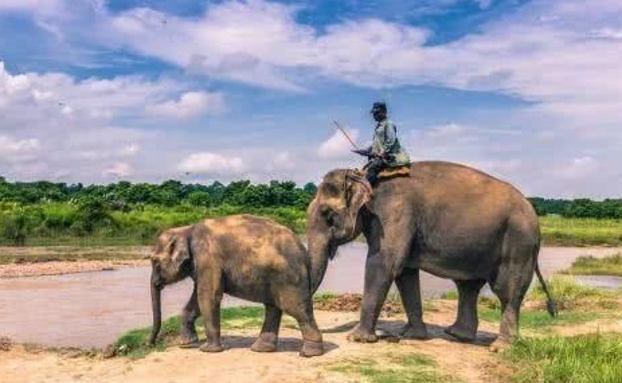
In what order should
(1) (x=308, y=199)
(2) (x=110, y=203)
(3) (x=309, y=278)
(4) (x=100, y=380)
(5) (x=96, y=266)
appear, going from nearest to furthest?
(4) (x=100, y=380) → (3) (x=309, y=278) → (5) (x=96, y=266) → (2) (x=110, y=203) → (1) (x=308, y=199)

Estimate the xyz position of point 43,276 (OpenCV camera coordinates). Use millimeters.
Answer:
(-8492, 2691, 21687)

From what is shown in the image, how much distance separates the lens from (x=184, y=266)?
8.50m

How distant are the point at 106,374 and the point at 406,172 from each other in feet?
14.9

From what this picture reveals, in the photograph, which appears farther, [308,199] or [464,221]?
[308,199]

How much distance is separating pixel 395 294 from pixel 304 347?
776cm

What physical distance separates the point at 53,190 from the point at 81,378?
5762 centimetres

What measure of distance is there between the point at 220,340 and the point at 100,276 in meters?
14.3

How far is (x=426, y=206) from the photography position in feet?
29.9

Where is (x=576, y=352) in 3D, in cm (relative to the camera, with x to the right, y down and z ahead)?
(299, 182, 799)

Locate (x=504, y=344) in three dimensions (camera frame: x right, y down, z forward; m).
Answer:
(2.45, 1.95, 8.97)

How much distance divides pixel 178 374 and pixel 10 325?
6.89m

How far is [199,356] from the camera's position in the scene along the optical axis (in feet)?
26.9

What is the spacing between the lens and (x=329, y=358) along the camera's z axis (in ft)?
26.9

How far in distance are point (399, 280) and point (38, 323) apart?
755cm

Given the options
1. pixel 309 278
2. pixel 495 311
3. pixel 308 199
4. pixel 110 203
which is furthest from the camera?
pixel 308 199

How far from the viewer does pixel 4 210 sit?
122 ft

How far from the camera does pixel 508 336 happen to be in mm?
9086

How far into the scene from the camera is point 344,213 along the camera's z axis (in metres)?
9.13

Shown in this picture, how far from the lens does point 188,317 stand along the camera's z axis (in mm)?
8762

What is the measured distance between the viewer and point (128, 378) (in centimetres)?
736

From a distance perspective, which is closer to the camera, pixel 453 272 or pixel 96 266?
pixel 453 272

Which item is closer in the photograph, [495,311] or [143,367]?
[143,367]
